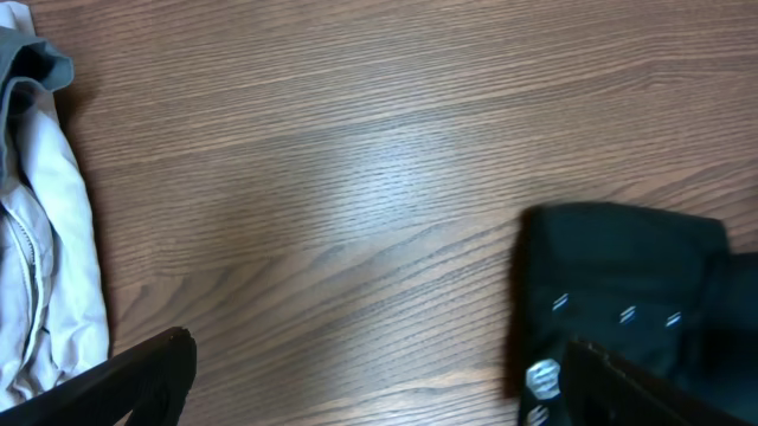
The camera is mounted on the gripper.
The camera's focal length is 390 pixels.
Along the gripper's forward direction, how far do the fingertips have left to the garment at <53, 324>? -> That'd be 11.7 cm.
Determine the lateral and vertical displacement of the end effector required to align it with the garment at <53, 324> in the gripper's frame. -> Move 20.9 cm to the left and 10.0 cm down.
